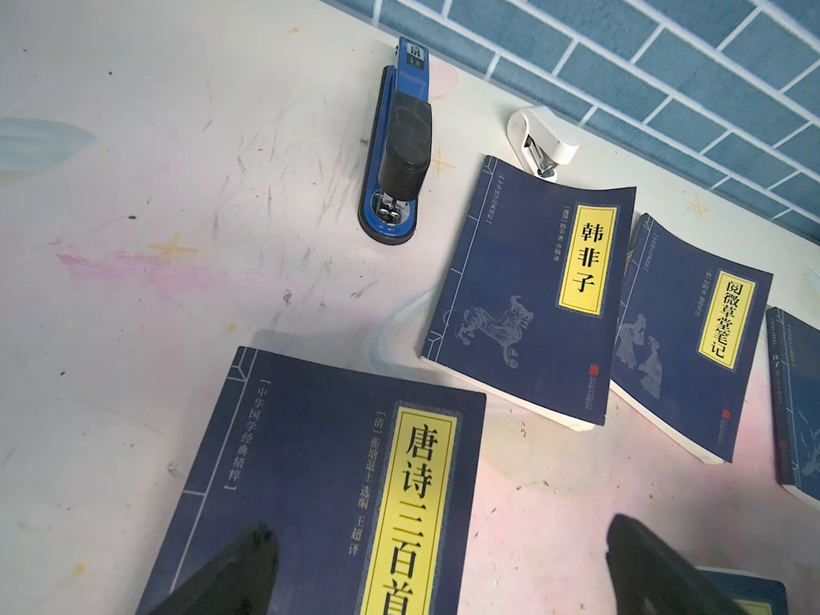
The distance from the gripper fingertips to the larger book at x=335, y=455 is what?
(A) 167 mm
(B) 94 mm
Answer: (B)
The distance from the gripper fingertips to the cover at x=523, y=323 is what?
(A) 117 mm
(B) 403 mm
(C) 176 mm
(D) 266 mm
Answer: (C)
The distance from the gripper fingertips to the white stapler is what?
(A) 294 mm
(B) 30 mm
(C) 138 mm
(D) 65 mm
Answer: (A)
